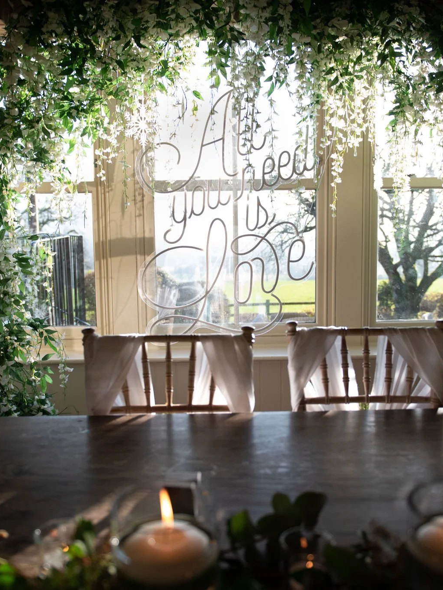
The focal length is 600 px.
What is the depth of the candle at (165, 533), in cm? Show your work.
Edge pixels: (110, 542), (217, 542)
Actual size ≈ 11.7 cm
Size in the image = 217 - 110 = 107 px
Distance from the camera = focal length × actual size / size in the image = 600 × 11.7 / 107 = 65.6 cm
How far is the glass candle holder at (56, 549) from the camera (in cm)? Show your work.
Edge pixels: (47, 521), (47, 574)
Actual size ≈ 6.6 cm
Size in the image = 574 - 521 = 53 px
Distance from the camera = focal length × actual size / size in the image = 600 × 6.6 / 53 = 74.7 cm
